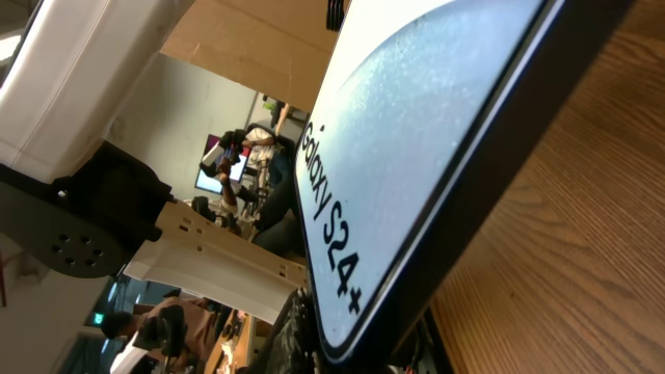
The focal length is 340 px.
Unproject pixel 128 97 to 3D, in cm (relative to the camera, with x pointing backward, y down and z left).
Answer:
(-22.7, -6.0, 13.7)

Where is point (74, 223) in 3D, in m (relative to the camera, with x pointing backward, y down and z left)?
(-0.242, 0.028, 0.185)

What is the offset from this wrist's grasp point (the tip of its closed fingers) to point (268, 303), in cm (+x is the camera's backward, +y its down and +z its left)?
(-25.5, 8.8, 6.3)

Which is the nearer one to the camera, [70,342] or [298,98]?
[298,98]

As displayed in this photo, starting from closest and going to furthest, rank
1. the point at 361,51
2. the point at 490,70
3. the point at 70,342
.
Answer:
the point at 490,70 → the point at 361,51 → the point at 70,342

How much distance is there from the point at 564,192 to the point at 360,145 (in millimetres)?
349

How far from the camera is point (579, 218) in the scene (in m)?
0.307

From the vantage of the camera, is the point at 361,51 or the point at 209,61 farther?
the point at 209,61

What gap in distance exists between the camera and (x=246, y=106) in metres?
3.759

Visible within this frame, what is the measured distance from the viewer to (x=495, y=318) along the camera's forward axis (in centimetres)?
35.6

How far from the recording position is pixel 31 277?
3.775 metres

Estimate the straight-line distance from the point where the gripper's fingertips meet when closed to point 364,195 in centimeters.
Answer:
5.2

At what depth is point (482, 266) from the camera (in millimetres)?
394

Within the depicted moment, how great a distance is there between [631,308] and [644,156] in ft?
0.402

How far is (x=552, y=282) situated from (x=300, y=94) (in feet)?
2.180

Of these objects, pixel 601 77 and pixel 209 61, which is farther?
pixel 209 61

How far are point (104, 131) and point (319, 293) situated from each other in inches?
9.56

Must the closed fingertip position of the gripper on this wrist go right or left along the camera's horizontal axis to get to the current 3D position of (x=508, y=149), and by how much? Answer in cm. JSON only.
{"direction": "right", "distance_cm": 1.8}

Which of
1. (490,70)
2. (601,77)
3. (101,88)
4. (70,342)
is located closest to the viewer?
(490,70)

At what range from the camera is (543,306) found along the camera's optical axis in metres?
0.311

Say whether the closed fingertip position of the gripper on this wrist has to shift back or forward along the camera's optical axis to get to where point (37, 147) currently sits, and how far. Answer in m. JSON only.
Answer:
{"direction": "forward", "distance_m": 0.125}

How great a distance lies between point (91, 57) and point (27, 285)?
492.7 cm

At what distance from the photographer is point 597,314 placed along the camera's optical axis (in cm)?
27.0

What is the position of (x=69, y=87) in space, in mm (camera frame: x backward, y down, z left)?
(-204, -60, 159)

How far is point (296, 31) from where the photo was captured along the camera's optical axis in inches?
30.62

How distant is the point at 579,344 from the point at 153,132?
4198 millimetres

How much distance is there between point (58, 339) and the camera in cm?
374.3
